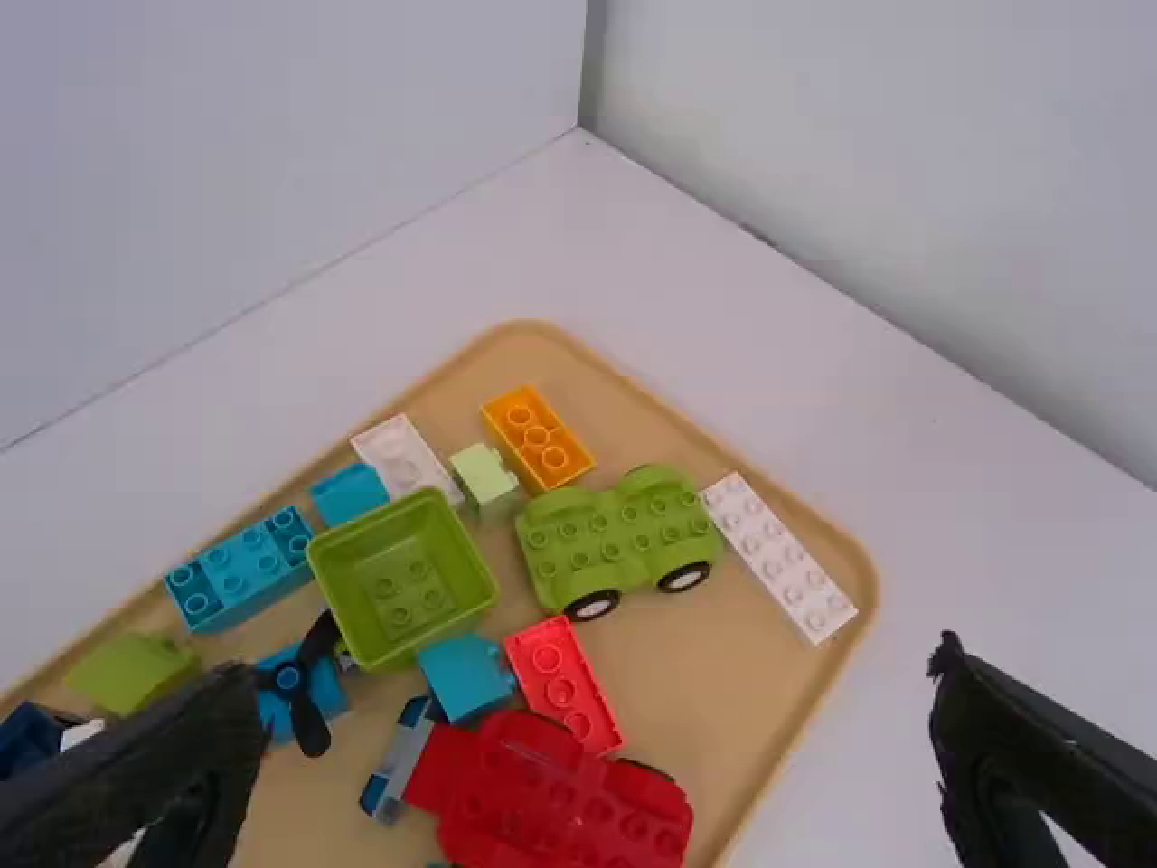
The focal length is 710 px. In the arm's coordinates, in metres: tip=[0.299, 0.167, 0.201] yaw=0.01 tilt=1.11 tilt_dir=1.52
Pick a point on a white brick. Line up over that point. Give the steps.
White brick: pixel (776, 559)
Where the gripper would land: below the picture
Offset right in the picture ≈ 0.116 m
Offset up in the picture ≈ 0.141 m
Picture right, in the arm's axes = (cos(yaw), sin(yaw)) = (cos(0.01), sin(0.01)) = (1.000, 0.010)
Picture up, in the arm's axes = (-sin(yaw), cos(yaw)) = (-0.010, 1.000)
Move = offset right × picture right + offset up × picture up = 0.116 × (1.000, 0.010) + 0.141 × (-0.010, 1.000) = (0.115, 0.142) m
Target = tip + move = (0.299, 0.167) + (0.115, 0.142) = (0.414, 0.309) m
Distance to move = √(0.115² + 0.142²) = 0.183 m
Lined up to begin with (within 0.02 m)? 0.183 ≥ 0.02, so no
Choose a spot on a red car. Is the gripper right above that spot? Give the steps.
Red car: pixel (559, 798)
Where the gripper would land: below the picture
Offset right in the picture ≈ 0.007 m
Offset up in the picture ≈ 0.024 m
Picture right, in the arm's axes = (cos(yaw), sin(yaw)) = (cos(0.01), sin(0.01)) = (1.000, 0.010)
Picture up, in the arm's axes = (-sin(yaw), cos(yaw)) = (-0.010, 1.000)
Move = offset right × picture right + offset up × picture up = 0.007 × (1.000, 0.010) + 0.024 × (-0.010, 1.000) = (0.007, 0.024) m
Target = tip + move = (0.299, 0.167) + (0.007, 0.024) = (0.306, 0.191) m
Distance to move = √(0.007² + 0.024²) = 0.025 m
Lined up (within 0.02 m)? 0.025 ≥ 0.02, so no
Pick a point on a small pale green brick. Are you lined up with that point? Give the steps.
Small pale green brick: pixel (485, 472)
Where the gripper would land: below the picture
Offset right in the picture ≈ -0.033 m
Offset up in the picture ≈ 0.169 m
Picture right, in the arm's axes = (cos(yaw), sin(yaw)) = (cos(0.01), sin(0.01)) = (1.000, 0.010)
Picture up, in the arm's axes = (-sin(yaw), cos(yaw)) = (-0.010, 1.000)
Move = offset right × picture right + offset up × picture up = -0.033 × (1.000, 0.010) + 0.169 × (-0.010, 1.000) = (-0.035, 0.169) m
Target = tip + move = (0.299, 0.167) + (-0.035, 0.169) = (0.264, 0.336) m
Distance to move = √((-0.035)² + 0.169²) = 0.173 m
Lined up (within 0.02 m)? 0.173 ≥ 0.02, so no
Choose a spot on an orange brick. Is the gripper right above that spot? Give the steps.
Orange brick: pixel (537, 440)
Where the gripper would land: below the picture
Offset right in the picture ≈ -0.008 m
Offset up in the picture ≈ 0.200 m
Picture right, in the arm's axes = (cos(yaw), sin(yaw)) = (cos(0.01), sin(0.01)) = (1.000, 0.010)
Picture up, in the arm's axes = (-sin(yaw), cos(yaw)) = (-0.010, 1.000)
Move = offset right × picture right + offset up × picture up = -0.008 × (1.000, 0.010) + 0.200 × (-0.010, 1.000) = (-0.010, 0.200) m
Target = tip + move = (0.299, 0.167) + (-0.010, 0.200) = (0.289, 0.367) m
Distance to move = √((-0.010)² + 0.200²) = 0.200 m
Lined up (within 0.02 m)? 0.200 ≥ 0.02, so no
